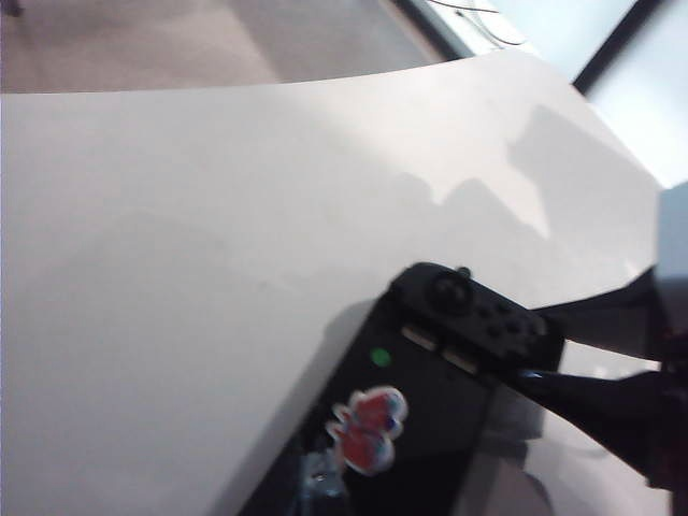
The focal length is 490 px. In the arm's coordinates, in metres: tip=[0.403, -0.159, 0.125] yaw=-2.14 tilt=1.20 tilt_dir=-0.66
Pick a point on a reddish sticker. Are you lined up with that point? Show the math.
Reddish sticker: at (367, 429)
Spot straight below the gripper: below the picture
Gap right in the picture ≈ 0.049 m
Gap up in the picture ≈ 0.056 m
Picture right, in the arm's axes = (cos(yaw), sin(yaw)) = (cos(-2.14), sin(-2.14)) = (-0.539, -0.842)
Picture up, in the arm's axes = (-sin(yaw), cos(yaw)) = (0.842, -0.539)
Move = gap right * picture right + gap up * picture up = 0.049 * (-0.539, -0.842) + 0.056 * (0.842, -0.539) = (0.021, -0.071) m
Target = tip + move = (0.403, -0.159) + (0.021, -0.071) = (0.424, -0.230) m
Length of the move = sqrt(0.021^2 + (-0.071)^2) = 0.074 m
Lined up (within 0.02 m)? 0.074 >= 0.02, so no
